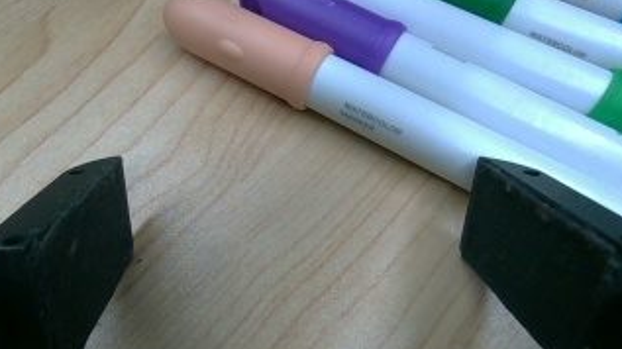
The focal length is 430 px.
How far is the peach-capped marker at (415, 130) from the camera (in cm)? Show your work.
Actual size ≈ 1.4 cm
Edges: (404, 155), (430, 100)
Size in pixels = √((430 - 404)² + (155 - 100)²) = 61 px
Depth = focal length · actual size / size in pixels = 430 · 1.4 / 61 = 9.9 cm
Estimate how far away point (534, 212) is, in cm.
6.7
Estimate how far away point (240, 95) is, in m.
0.119
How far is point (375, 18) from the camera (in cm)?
11.1
